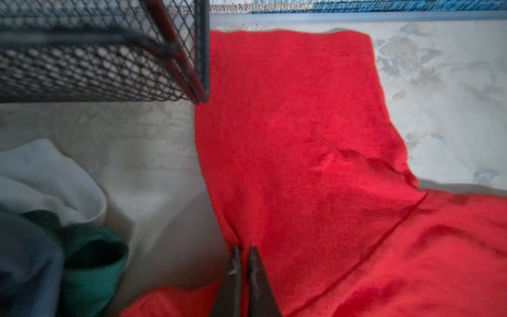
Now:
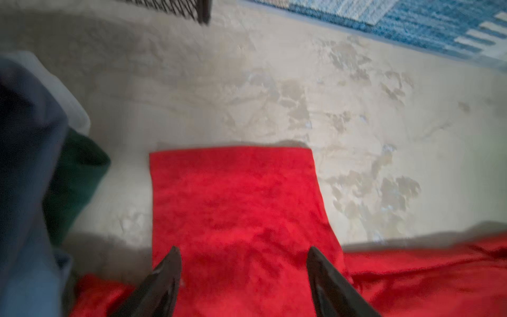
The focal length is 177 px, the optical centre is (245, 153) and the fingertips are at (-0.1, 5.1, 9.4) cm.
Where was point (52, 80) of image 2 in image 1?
[66, 165]
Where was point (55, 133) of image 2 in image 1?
[49, 275]
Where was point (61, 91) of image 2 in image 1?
[75, 175]
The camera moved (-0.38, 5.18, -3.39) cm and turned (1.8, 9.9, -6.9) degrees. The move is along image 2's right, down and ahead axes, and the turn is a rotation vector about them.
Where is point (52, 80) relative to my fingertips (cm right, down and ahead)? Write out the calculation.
Match in image 1: (66, 165)
Lens distortion: small, but non-square pixels can throw off triangulation
Depth by eye ≈ 15.2 cm
Right of the camera ≈ -16.6 cm
Down from the camera ≈ -5.9 cm
Offset = (right, down, depth) − fingertips = (-16.6, -5.9, 15.2) − (-0.1, 5.1, 9.4) = (-16.5, -11.0, 5.8) cm
Between the fingers? no
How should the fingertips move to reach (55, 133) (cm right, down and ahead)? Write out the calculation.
Match in image 1: (49, 275)
Lens distortion: small
With the camera's turn undone = (49, 275) rotated by (-1.8, -9.9, 6.9) degrees = (-63, 284)
Disparity in y = 284 − 133 = 151 px
Pixels from centre = 284 − 153 = 131 px
Depth = (focal length × move down − pixels from centre × move ahead) ÷ disparity = (177 × 5.18 − 131 × (-3.39)) ÷ 151 = (916.86 − (-444.09)) ÷ 151 = 1360.95 ÷ 151 = 9.0 cm
Right of the camera = (x − centre x) × depth ÷ focal length = (55 − 245) × 9.0 ÷ 177 = -9.7 cm
Down from the camera = (y − centre y) × depth ÷ focal length = (133 − 153) × 9.0 ÷ 177 = -1.0 cm
Offset = (right, down, depth) − fingertips = (-9.7, -1.0, 9.0) − (-0.1, 5.1, 9.4) = (-9.6, -6.1, -0.4) cm
Between the fingers? no
